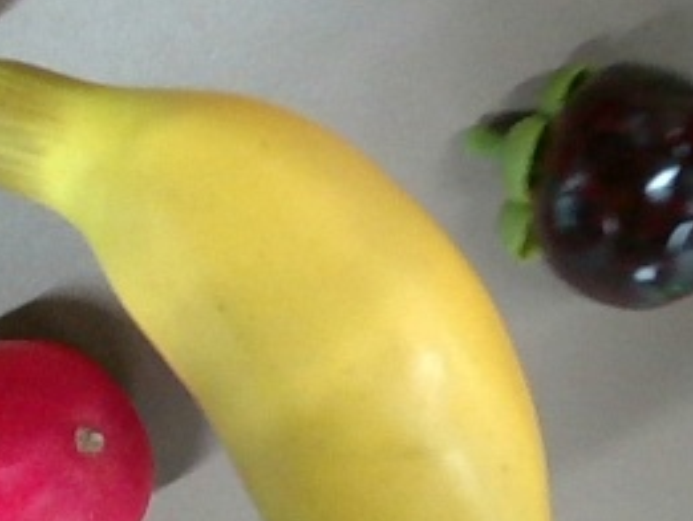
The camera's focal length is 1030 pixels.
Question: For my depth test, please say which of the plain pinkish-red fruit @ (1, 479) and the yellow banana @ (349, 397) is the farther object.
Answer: The plain pinkish-red fruit is further away.

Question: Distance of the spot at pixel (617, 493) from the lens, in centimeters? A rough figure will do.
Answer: 34 cm or so.

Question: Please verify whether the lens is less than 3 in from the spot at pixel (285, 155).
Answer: no

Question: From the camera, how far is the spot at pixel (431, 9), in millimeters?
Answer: Around 273 mm.

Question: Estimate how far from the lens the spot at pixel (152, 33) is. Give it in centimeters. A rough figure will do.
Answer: Approximately 29 cm.

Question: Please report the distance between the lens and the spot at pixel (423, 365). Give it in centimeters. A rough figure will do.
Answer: The spot at pixel (423, 365) sits about 12 cm away.

